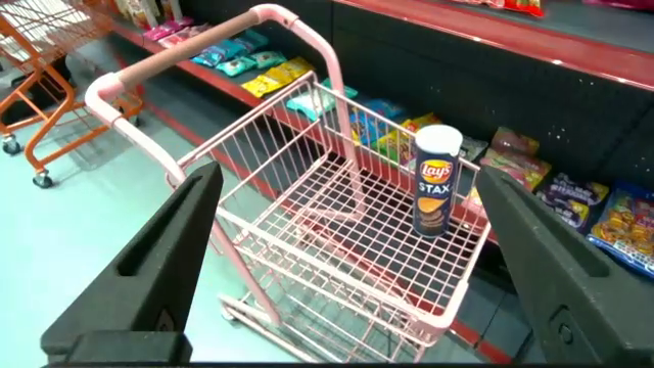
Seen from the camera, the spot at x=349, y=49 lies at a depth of 108.5 centimeters.
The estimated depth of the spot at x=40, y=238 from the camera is 141.7 centimeters.
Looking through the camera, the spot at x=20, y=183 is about 164.8 centimeters away.
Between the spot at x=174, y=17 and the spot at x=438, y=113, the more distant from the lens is the spot at x=174, y=17.
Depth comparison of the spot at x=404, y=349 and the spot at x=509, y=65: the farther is the spot at x=404, y=349.
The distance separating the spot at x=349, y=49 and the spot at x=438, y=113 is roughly 35.7 centimeters.
